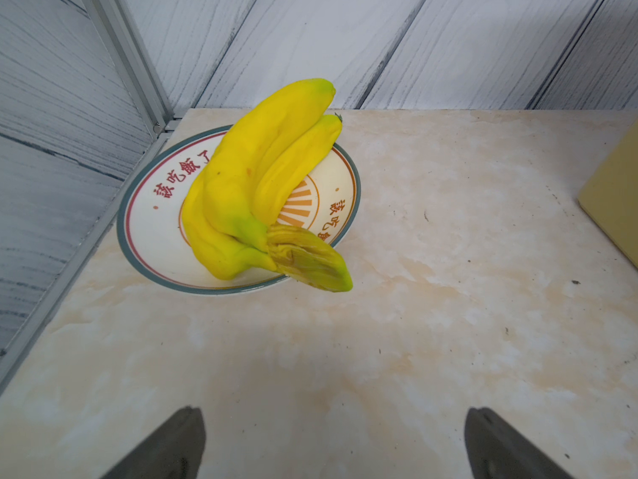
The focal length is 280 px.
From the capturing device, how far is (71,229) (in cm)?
30.0

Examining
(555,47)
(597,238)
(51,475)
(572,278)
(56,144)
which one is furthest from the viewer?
(555,47)

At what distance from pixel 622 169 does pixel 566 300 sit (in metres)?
0.108

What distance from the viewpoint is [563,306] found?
0.195 meters

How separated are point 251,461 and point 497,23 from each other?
442mm

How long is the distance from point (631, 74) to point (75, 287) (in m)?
0.609

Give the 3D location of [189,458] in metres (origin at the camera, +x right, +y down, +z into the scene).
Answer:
(-0.039, 0.062, 0.083)

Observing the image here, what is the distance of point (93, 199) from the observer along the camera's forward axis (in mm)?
325

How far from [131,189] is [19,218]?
0.348ft

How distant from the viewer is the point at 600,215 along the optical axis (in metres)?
0.233

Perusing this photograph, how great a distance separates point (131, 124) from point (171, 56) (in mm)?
94

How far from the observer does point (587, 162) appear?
11.51 inches

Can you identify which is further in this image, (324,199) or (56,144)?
(56,144)

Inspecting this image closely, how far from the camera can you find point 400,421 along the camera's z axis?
15.5 cm

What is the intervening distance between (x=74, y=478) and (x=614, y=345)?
1.069ft

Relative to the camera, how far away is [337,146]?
0.277 m

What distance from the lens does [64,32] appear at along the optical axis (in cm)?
29.8

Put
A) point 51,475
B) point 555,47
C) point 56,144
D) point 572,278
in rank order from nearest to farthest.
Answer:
point 51,475 < point 572,278 < point 56,144 < point 555,47

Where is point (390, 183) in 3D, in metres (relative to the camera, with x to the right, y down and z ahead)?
(0.072, -0.050, 0.281)

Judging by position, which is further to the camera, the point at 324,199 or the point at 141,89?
the point at 141,89

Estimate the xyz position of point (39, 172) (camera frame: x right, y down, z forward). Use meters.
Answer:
(-0.259, -0.057, 0.273)

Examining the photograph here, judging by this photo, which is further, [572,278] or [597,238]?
[597,238]

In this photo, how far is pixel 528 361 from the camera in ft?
0.565
